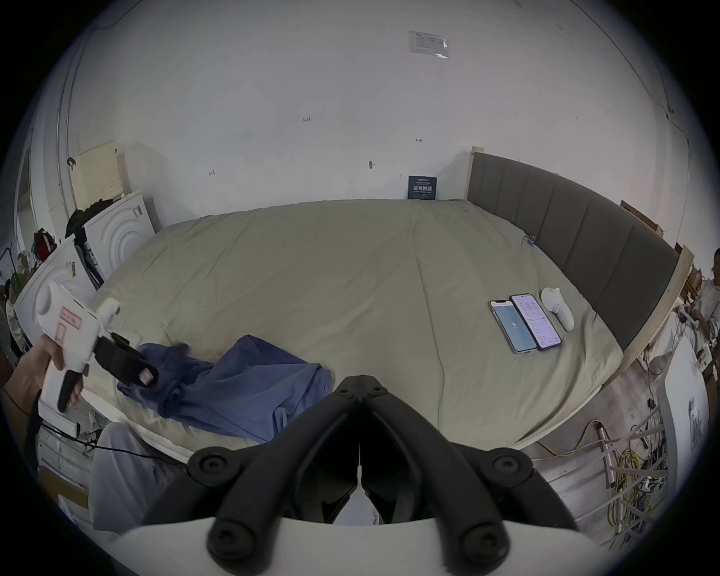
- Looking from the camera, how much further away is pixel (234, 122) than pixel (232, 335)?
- About 44.6 cm further away.
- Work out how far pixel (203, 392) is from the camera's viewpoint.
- It's roughly 22.7 cm from the lens.
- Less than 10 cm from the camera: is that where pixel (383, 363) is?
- No.
